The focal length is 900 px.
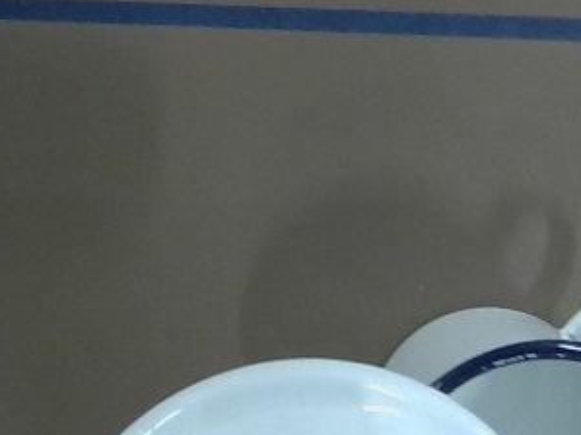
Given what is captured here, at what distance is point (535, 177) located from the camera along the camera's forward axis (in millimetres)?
383

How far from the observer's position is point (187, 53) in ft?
1.242

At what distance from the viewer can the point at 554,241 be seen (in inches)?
15.18

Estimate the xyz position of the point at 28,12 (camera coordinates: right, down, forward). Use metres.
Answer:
(-0.111, -0.087, 0.377)

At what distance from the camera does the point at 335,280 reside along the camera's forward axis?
387mm

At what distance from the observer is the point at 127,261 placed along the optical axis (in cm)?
38.4

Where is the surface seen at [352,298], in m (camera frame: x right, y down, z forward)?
(0.026, 0.034, 0.387)

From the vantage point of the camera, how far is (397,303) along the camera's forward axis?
38.8 centimetres

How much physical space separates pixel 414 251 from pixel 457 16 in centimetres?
10.0

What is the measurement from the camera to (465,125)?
15.02 inches

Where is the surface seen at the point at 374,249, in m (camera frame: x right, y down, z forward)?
(0.035, 0.014, 0.386)

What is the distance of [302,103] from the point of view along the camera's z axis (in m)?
0.380

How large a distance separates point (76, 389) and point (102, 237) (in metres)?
0.067

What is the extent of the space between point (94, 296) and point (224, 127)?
9.1 cm

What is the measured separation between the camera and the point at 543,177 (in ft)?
1.258

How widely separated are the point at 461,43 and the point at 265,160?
0.312 feet

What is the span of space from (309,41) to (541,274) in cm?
13.9

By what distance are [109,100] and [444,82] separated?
0.141 meters
